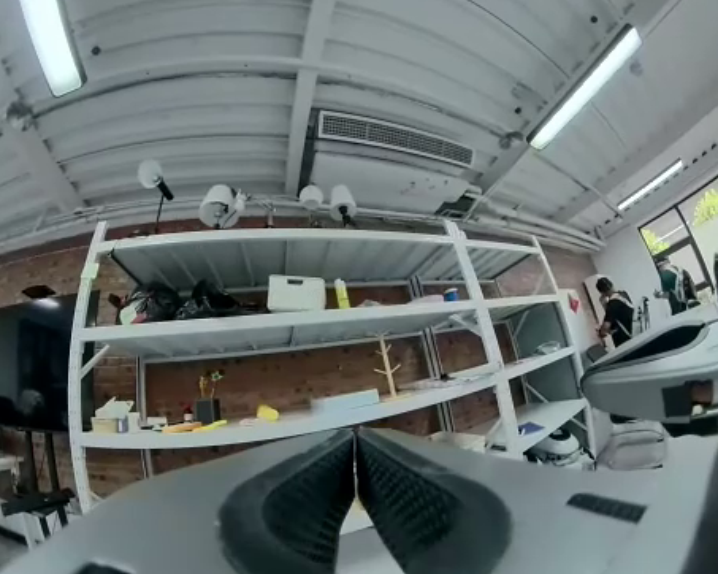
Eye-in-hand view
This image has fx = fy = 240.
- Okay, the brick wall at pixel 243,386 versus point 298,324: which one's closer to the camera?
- Point 298,324
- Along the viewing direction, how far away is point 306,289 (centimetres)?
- 99.0 cm
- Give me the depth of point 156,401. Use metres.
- 1.061 m
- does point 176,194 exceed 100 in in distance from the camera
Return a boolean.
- False
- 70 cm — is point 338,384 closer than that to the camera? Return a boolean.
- False
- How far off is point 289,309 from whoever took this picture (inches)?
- 37.6 in
